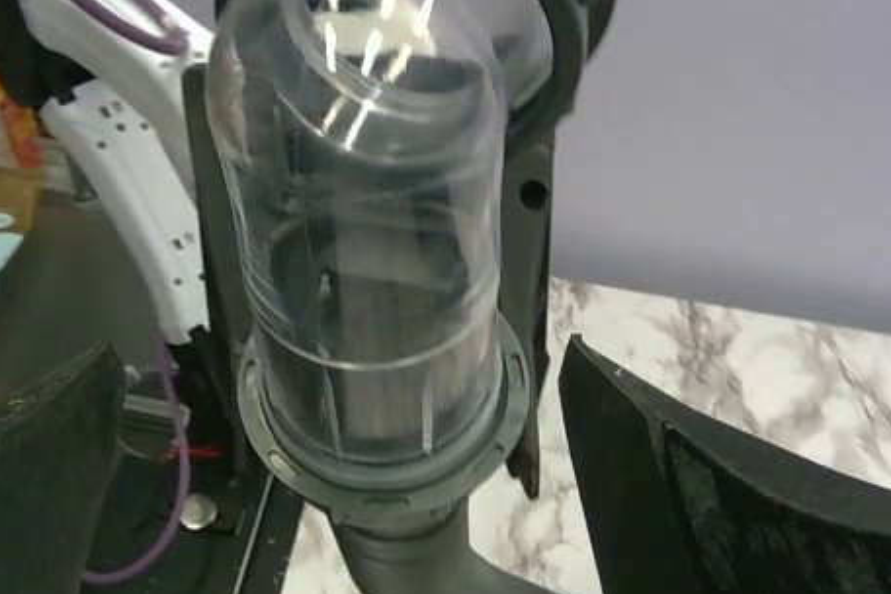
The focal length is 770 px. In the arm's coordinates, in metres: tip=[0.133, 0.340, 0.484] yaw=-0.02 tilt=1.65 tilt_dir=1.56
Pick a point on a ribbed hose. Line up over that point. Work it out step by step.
Ribbed hose: pixel (426, 583)
Where the gripper would land: (341, 367)
Offset right in the picture ≈ 0.029 m
Offset up in the picture ≈ -0.003 m
Picture right, in the arm's axes = (cos(yaw), sin(yaw)) = (cos(-0.02), sin(-0.02)) = (1.000, -0.020)
Picture up, in the arm's axes = (-sin(yaw), cos(yaw)) = (0.020, 1.000)
Move = offset right × picture right + offset up × picture up = 0.029 × (1.000, -0.020) + (-0.003) × (0.020, 1.000) = (0.029, -0.004) m
New position = tip + move = (0.133, 0.340) + (0.029, -0.004) = (0.162, 0.336) m
Length of the move = √(0.029² + (-0.004)²) = 0.029 m
Lined up before the move (within 0.02 m)? 0.029 ≥ 0.02, so no
